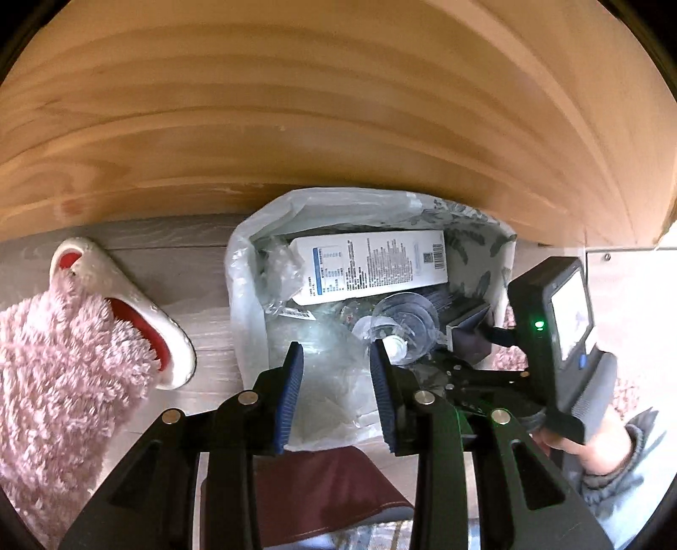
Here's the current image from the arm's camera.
**Question:** Depth reading at pixel (368, 198) (inches)? Leave out the unit.
**Answer:** 6.9

**Question:** What's the camera's distance to pixel (149, 353) (inches)? Leave out the unit.
**Answer:** 8.1

**Question:** Along the viewing direction, how far away is pixel (227, 174) (inches)? Leave out the unit.
**Answer:** 5.8

